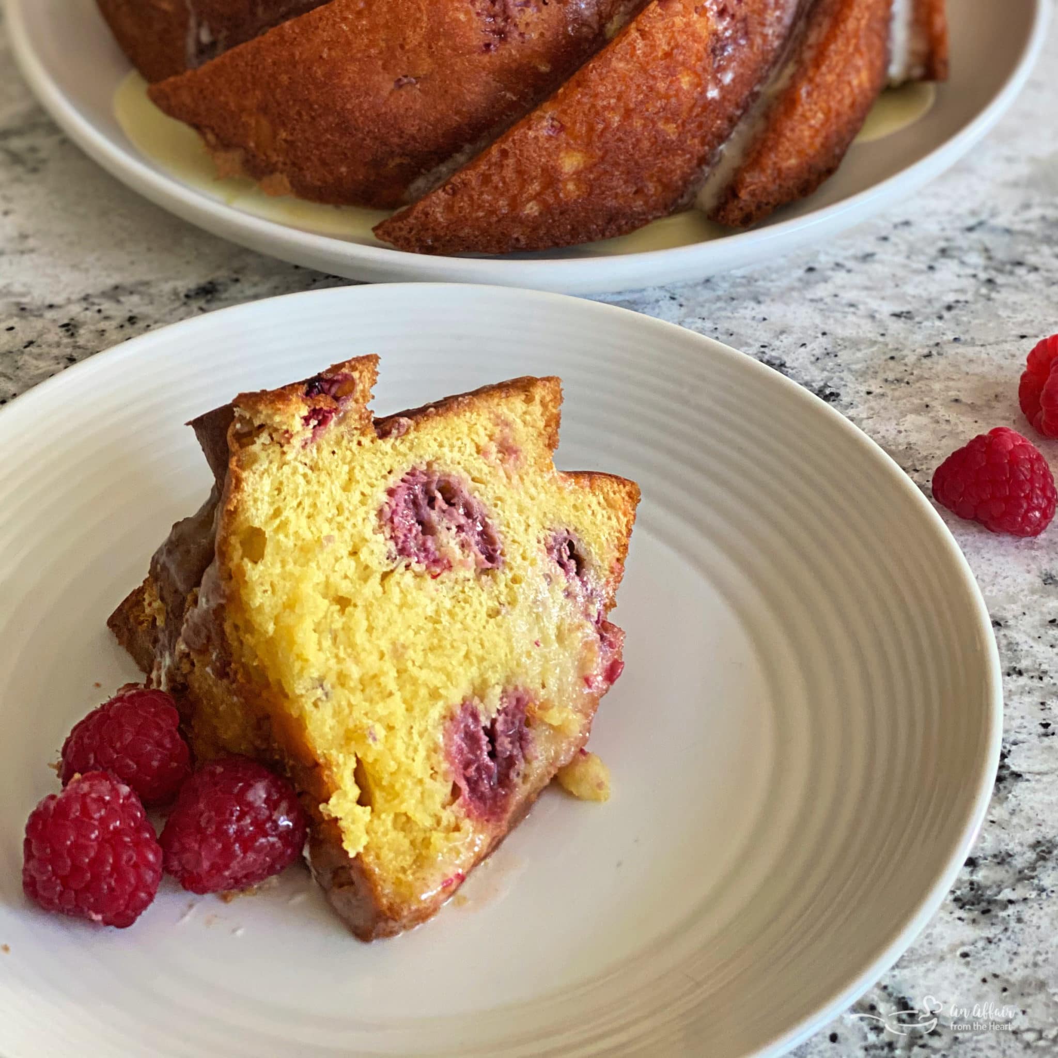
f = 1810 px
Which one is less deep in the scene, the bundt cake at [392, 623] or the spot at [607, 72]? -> The bundt cake at [392, 623].
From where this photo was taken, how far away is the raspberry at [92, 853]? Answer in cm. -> 25.6 centimetres.
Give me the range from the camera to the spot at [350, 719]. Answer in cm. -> 27.3 centimetres.
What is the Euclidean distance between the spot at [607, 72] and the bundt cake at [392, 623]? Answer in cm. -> 13.5 centimetres.
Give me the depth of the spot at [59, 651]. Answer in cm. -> 29.8 centimetres.
